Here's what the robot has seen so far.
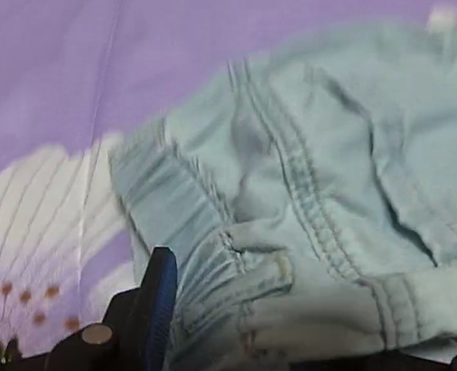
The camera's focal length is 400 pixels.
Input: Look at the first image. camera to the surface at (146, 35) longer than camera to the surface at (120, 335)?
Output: yes
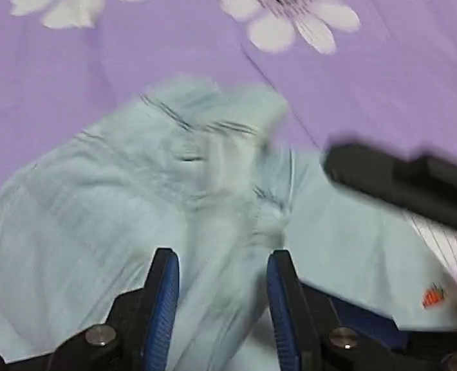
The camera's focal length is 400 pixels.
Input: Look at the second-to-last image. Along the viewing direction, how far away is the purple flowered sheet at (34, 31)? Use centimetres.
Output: Close to 25.9 cm.
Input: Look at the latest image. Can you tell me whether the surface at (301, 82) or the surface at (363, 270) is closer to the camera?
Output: Pretty sure it's the surface at (363, 270).
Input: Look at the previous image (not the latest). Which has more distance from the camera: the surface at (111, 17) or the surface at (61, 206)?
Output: The surface at (111, 17) is further.
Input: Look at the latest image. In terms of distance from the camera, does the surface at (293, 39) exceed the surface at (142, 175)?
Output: yes
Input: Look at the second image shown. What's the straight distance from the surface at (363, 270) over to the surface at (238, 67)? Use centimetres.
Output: 26.5 cm
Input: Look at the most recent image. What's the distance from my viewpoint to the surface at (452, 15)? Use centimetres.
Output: About 57.5 cm.
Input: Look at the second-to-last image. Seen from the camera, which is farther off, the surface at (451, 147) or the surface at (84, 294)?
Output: The surface at (451, 147) is deeper.
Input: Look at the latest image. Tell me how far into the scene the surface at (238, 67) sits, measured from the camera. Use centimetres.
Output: I'd estimate 39.8 cm.
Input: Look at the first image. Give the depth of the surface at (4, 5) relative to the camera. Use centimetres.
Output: 29.2 cm.
